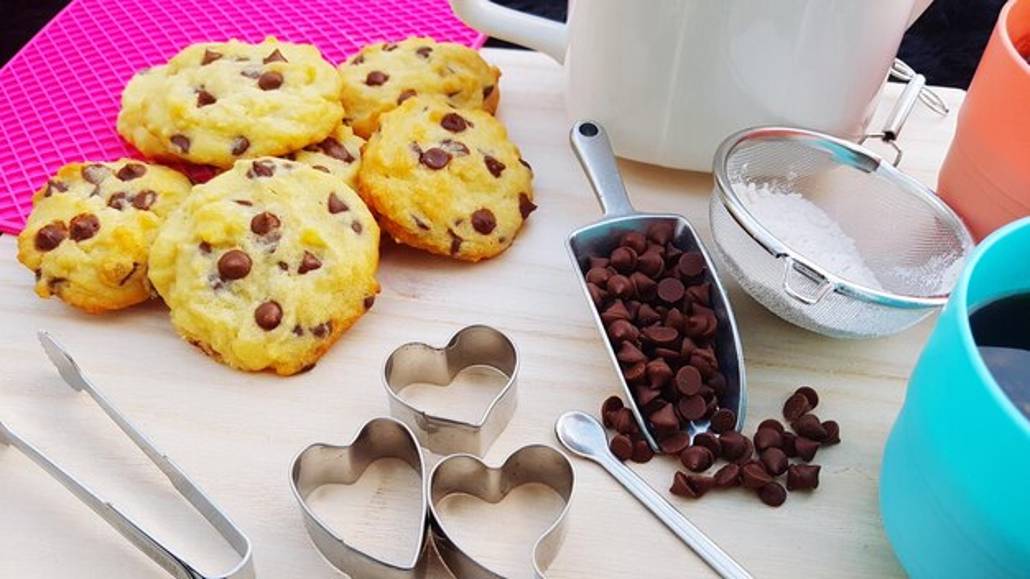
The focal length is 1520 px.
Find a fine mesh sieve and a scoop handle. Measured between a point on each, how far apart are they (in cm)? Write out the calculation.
Fine mesh sieve: pixel (831, 231), depth: about 52.1 cm
Scoop handle: pixel (601, 168), depth: about 53.7 cm
Difference in the image plane: about 8.1 cm
Depth difference = 53.7 - 52.1 = 1.6 cm
Straight-line distance = sqrt(difference in the image plane^2 + depth difference^2) = sqrt(8.1^2 + 1.6^2) = 8.3 cm
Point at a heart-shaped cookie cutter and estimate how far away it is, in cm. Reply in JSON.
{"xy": [443, 375], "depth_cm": 50.1}
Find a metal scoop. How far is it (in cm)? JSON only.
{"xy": [639, 222], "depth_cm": 52.3}
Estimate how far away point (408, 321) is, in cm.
51.8
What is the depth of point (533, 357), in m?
0.507
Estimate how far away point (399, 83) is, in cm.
56.1
